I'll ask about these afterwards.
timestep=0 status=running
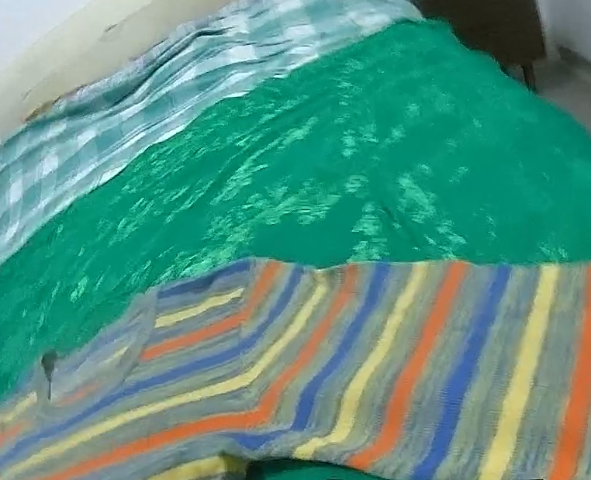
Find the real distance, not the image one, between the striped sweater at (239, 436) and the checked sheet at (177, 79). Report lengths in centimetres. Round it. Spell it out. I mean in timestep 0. One hundred twenty-six centimetres
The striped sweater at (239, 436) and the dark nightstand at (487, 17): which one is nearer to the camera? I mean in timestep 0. The striped sweater
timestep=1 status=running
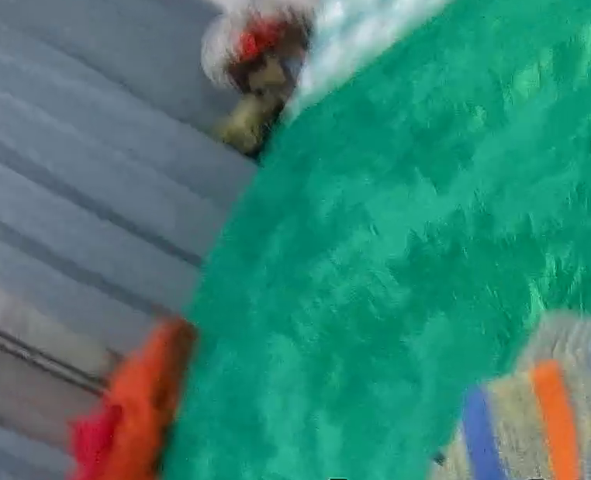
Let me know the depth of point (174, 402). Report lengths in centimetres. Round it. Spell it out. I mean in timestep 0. Thirty centimetres
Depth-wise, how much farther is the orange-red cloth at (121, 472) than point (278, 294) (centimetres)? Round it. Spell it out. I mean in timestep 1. Sixteen centimetres
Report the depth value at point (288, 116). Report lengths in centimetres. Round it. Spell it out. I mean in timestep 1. One hundred thirty-nine centimetres
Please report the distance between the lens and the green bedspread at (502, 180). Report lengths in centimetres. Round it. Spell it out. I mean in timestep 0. Thirty centimetres
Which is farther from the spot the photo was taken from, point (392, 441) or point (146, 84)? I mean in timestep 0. Point (146, 84)
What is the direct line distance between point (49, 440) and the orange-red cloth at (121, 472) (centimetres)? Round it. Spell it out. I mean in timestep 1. One hundred forty-three centimetres
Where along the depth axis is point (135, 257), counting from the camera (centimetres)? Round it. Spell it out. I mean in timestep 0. Fifty-four centimetres
